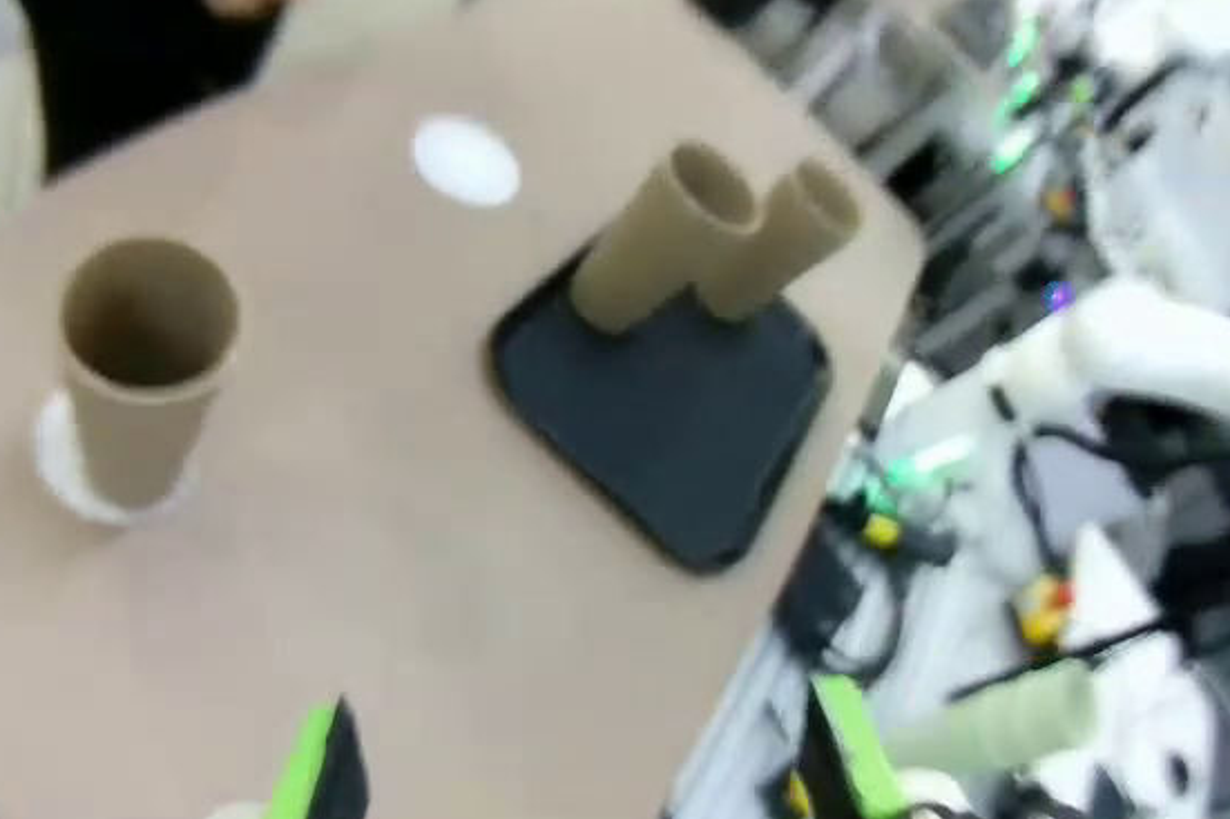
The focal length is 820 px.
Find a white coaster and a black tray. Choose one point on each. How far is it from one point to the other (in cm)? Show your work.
White coaster: pixel (465, 161), depth ~ 68.6 cm
Black tray: pixel (684, 413), depth ~ 66.4 cm
Gap across the image ~ 28.8 cm
Depth gap = 68.6 - 66.4 = 2.2 cm
Total distance = sqrt(gap across the image**2 + depth gap**2) = sqrt(28.8**2 + 2.2**2) = 28.9 cm
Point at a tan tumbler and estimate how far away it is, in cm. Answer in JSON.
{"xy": [148, 306], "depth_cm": 37.5}
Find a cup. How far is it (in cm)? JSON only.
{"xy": [813, 210], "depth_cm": 61.3}
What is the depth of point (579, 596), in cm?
54.6
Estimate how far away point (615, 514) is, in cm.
59.1
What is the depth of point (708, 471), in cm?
64.9
